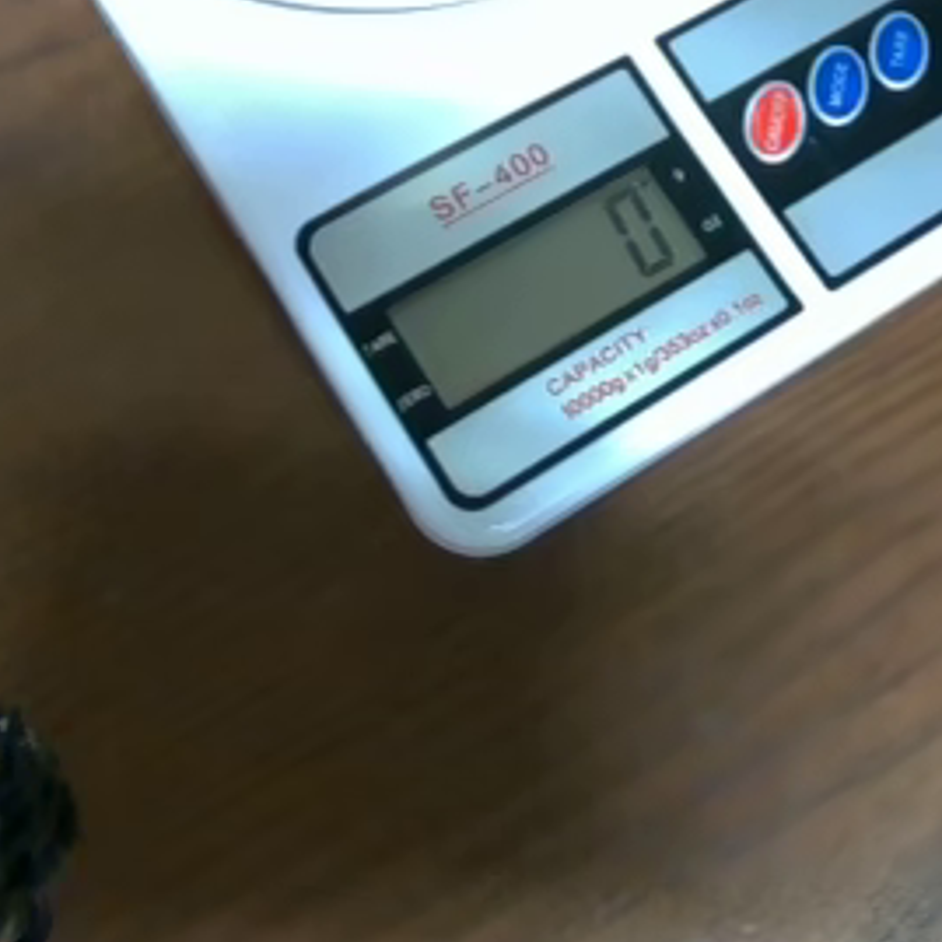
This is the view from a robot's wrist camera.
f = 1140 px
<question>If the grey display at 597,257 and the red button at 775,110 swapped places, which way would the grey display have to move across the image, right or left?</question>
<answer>right</answer>
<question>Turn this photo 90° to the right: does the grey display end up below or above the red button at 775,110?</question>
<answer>above</answer>
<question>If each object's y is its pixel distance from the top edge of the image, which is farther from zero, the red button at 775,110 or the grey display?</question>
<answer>the grey display</answer>
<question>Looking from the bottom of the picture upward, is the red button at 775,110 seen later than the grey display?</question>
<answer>yes</answer>
